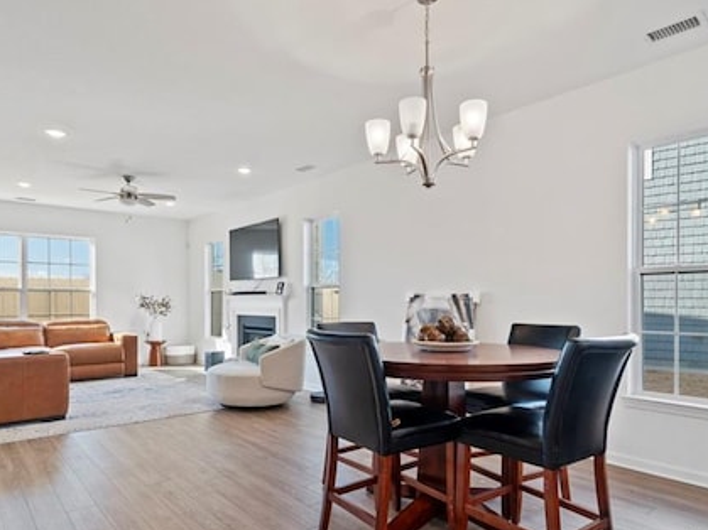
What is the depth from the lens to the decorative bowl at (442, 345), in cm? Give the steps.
Edges: (413, 344), (477, 345)
Physical span parallel to the image plane ≈ 33.0 cm
Apparent span = sqrt((477 - 413)^2 + (345 - 344)^2) = 64 px
Focal length ≈ 490 px
Distance from the camera = focal length * physical span / apparent span = 490 * 33.0 / 64 = 252.7 cm
